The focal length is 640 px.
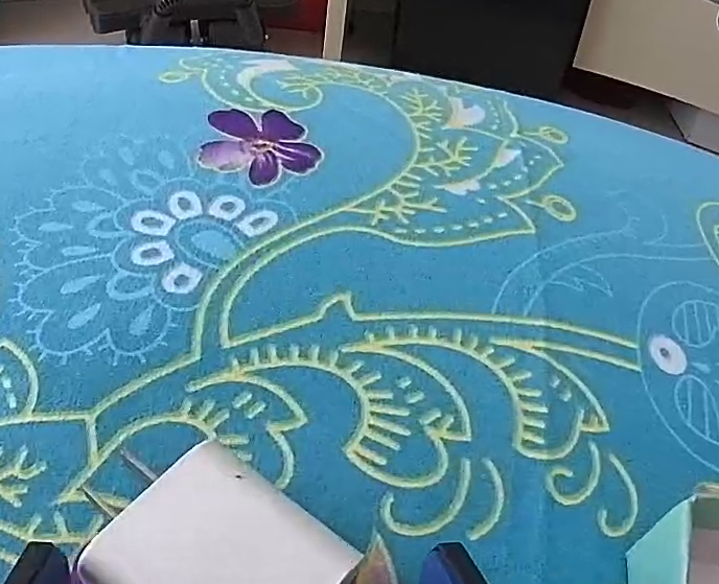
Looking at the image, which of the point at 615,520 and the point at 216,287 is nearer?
the point at 615,520

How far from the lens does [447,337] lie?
0.594 feet

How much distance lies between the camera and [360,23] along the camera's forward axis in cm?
124.4

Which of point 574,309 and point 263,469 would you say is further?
point 574,309

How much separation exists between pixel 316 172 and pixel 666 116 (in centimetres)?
136.8

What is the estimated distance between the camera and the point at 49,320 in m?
0.165

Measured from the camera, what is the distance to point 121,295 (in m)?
0.173

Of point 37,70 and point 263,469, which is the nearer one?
point 263,469

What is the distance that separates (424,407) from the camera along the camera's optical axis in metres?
0.165

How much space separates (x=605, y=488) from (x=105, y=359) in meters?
0.139

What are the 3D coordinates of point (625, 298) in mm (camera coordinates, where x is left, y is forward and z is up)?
(-90, 204, 0)

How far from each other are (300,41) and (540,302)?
1.115m

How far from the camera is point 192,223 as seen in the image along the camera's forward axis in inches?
7.72

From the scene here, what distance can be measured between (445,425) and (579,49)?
1.138m

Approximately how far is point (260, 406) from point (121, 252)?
2.68 inches

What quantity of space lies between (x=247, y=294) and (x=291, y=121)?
8.8 centimetres

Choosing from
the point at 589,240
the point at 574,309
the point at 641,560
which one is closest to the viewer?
the point at 641,560

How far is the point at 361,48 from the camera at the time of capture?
4.049 feet

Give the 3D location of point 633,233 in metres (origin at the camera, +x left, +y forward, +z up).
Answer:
(-0.105, 0.228, 0.025)

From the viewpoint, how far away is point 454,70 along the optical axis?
1.131 metres

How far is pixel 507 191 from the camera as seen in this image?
0.750 ft

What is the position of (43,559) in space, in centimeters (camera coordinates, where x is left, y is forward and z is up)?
(5.3, 9.3, -4.5)

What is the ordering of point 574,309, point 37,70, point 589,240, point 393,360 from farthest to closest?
point 37,70
point 589,240
point 574,309
point 393,360
